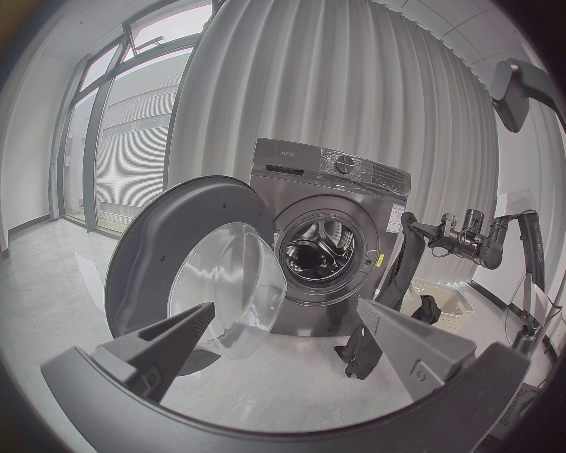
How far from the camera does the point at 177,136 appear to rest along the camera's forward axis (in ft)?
2.53

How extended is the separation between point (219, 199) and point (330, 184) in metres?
0.36

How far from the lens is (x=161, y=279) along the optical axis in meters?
0.16

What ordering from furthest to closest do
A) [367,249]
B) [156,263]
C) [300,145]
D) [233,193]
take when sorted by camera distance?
[367,249], [300,145], [233,193], [156,263]

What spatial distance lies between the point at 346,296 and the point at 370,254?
21.2 cm

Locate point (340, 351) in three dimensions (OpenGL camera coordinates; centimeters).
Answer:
(27.5, -59.7, -57.5)

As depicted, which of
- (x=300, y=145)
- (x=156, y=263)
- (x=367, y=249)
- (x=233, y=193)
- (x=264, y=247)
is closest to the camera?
(x=156, y=263)

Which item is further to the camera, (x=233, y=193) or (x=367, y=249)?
(x=367, y=249)

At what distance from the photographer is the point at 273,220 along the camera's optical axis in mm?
513

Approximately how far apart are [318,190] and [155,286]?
1.541 ft

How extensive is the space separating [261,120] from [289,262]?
0.80 m

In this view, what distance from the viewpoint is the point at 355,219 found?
51.3cm

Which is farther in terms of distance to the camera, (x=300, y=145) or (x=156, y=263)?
(x=300, y=145)

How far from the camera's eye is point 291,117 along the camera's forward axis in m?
0.78

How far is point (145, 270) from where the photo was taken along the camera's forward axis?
0.14 m

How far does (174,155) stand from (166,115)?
17.72 inches

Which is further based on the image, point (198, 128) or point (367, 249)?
point (198, 128)

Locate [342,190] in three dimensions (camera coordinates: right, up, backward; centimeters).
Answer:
(19.5, 11.7, -47.6)

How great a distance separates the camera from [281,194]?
1.594ft

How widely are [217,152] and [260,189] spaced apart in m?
0.56

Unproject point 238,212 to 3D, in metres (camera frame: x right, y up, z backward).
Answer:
(-0.085, 0.026, -0.289)

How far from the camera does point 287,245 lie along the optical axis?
0.53 meters

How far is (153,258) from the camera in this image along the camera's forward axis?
0.480 ft
